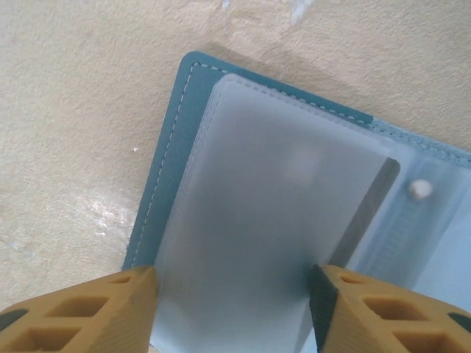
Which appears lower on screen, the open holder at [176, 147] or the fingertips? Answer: the fingertips
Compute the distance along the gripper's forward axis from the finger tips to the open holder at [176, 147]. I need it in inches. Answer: roughly 0.6 inches
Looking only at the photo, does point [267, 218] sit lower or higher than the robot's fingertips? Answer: higher
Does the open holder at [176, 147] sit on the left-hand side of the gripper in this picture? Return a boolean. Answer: true
